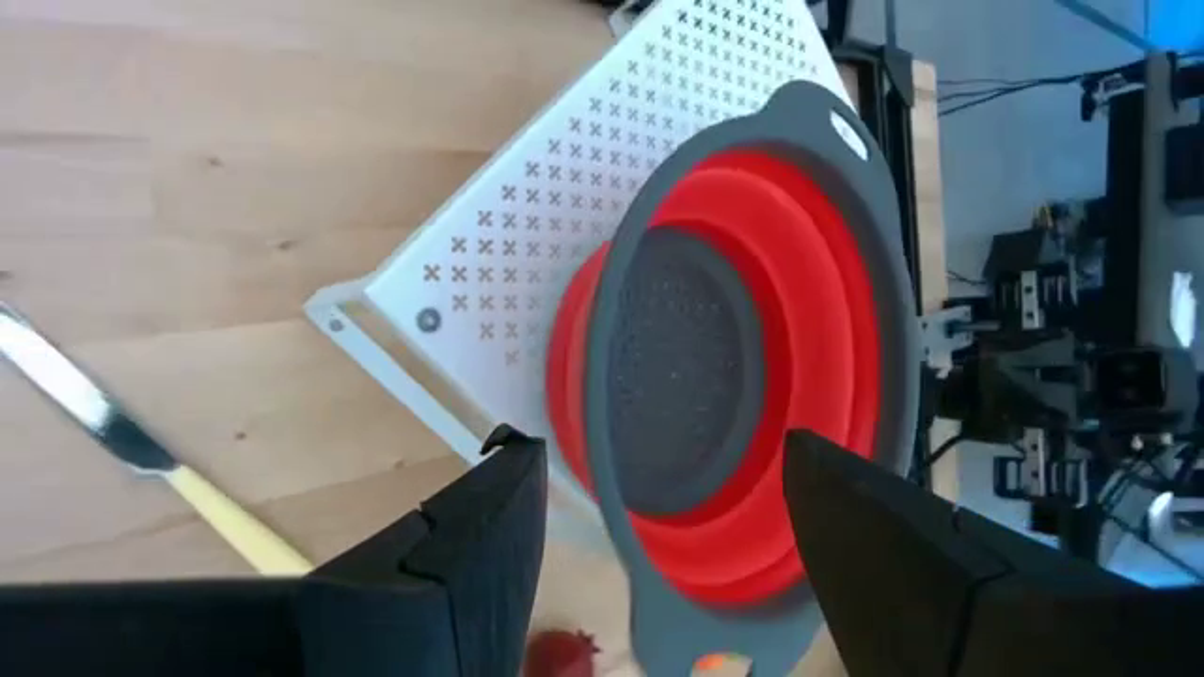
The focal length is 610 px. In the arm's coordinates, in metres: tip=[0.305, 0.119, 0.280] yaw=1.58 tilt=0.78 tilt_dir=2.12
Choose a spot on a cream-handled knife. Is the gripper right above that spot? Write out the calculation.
Cream-handled knife: pixel (27, 348)
Going straight down, the gripper lands at: (289, 390)
Error right in the picture ~ -0.103 m
Error up in the picture ~ 0.022 m
Picture right, in the arm's axes = (cos(yaw), sin(yaw)) = (cos(1.58), sin(1.58)) = (-0.009, 1.000)
Picture up, in the arm's axes = (-sin(yaw), cos(yaw)) = (-1.000, -0.009)
Move = error right * picture right + error up * picture up = -0.103 * (-0.009, 1.000) + 0.022 * (-1.000, -0.009) = (-0.021, -0.103) m
Target = tip + move = (0.305, 0.119) + (-0.021, -0.103) = (0.284, 0.016) m
Length of the move = sqrt((-0.021)**2 + (-0.103)**2) = 0.105 m
Lined up (within 0.02 m)? 0.105 >= 0.02, so no
